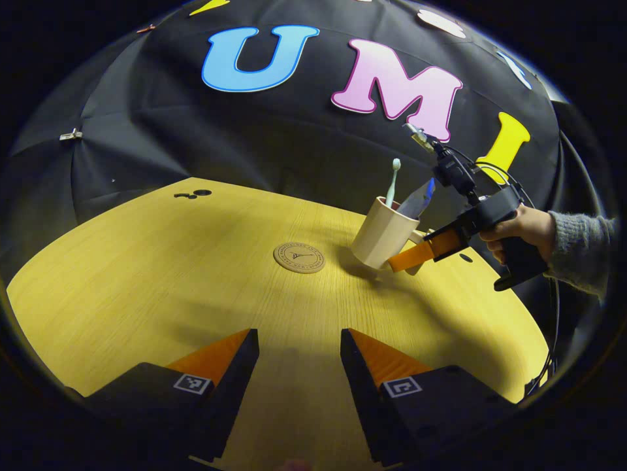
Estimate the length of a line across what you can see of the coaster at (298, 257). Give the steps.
Real span ≈ 9.0 cm
Opposite edges: (274, 258), (324, 258)
Span in pixels = 324 − 274 = 50 px
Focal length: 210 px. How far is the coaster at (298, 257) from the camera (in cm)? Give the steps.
Depth = focal length × real span ÷ span in pixels = 210 × 9.0 ÷ 50 = 37.8 cm
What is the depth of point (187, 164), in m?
0.581
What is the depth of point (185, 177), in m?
0.615
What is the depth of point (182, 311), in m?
0.199
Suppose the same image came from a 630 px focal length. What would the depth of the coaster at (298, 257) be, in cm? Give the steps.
Depth = focal length × real span ÷ span in pixels = 630 × 9.0 ÷ 50 = 113.4 cm
